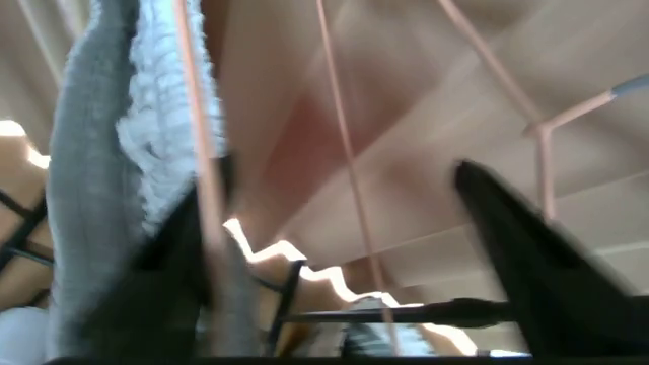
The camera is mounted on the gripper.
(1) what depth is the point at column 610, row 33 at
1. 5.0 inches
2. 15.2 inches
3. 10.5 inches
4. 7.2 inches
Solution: 3.
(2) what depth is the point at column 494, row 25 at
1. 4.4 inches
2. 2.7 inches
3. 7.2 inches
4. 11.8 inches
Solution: 4.
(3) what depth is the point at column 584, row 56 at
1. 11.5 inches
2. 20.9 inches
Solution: 1.
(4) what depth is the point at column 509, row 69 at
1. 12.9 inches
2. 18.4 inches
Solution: 1.
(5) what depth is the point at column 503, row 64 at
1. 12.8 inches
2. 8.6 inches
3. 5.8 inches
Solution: 1.
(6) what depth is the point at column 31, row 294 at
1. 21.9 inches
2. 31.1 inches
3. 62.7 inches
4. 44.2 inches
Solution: 2.
